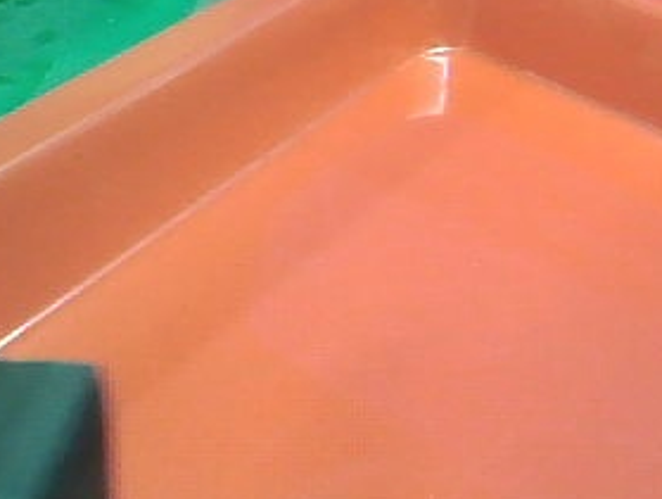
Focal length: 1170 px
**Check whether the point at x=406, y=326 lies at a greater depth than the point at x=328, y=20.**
nope

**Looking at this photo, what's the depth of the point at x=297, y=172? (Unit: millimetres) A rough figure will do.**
277

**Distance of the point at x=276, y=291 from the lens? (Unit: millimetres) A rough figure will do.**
248

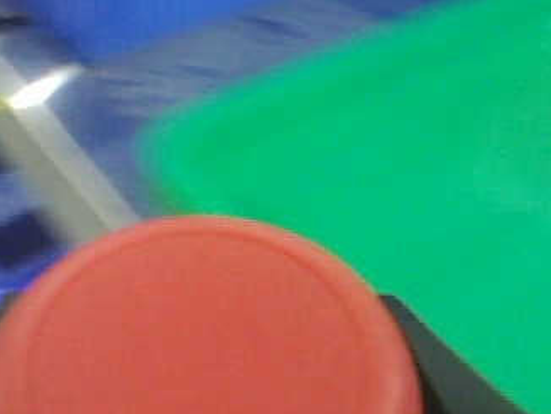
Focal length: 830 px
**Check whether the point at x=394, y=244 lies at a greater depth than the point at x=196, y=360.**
yep

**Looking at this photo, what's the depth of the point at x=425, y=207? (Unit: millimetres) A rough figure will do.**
374

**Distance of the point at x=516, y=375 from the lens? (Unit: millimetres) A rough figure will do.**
311

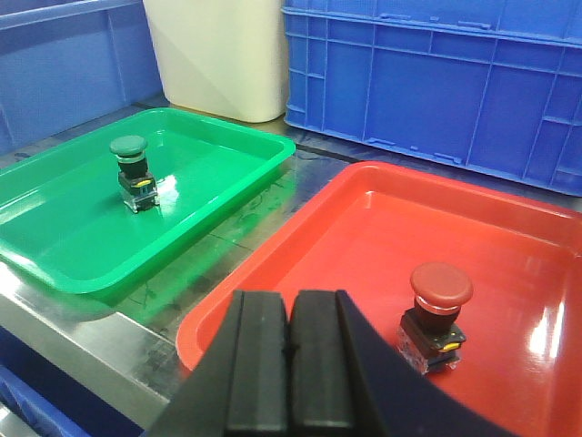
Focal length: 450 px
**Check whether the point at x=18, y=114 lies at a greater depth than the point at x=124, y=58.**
nope

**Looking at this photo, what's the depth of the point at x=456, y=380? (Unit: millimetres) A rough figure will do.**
314

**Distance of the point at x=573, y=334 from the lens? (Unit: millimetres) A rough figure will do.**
335

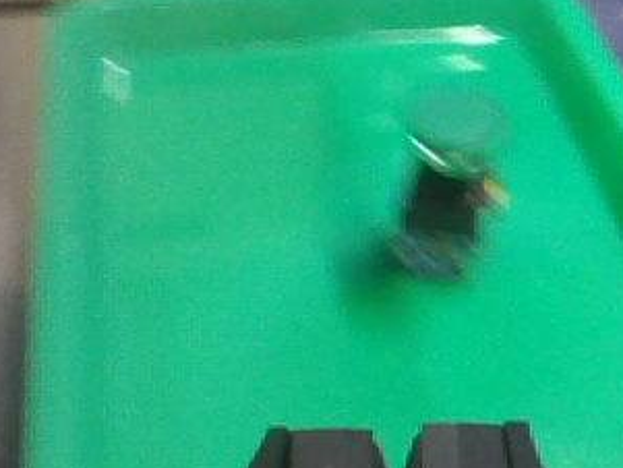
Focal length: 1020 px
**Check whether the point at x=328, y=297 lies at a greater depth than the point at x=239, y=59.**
nope

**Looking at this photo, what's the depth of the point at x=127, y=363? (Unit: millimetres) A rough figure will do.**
385

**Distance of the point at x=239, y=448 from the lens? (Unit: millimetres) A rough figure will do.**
362

